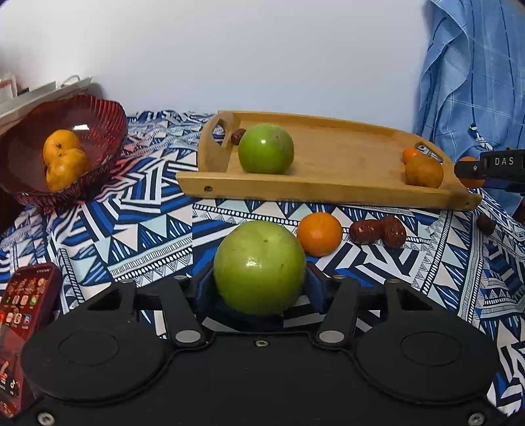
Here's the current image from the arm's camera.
versus the wooden tray located at x=343, y=162, the green apple located at x=259, y=263 in camera depth: closer
Vertical direction of the wooden tray located at x=343, y=162 from the green apple located at x=259, y=263 in the frame: up
To place the green apple located at x=259, y=263 at the wooden tray located at x=343, y=162, the robot would have to move it horizontally to the right in the image.
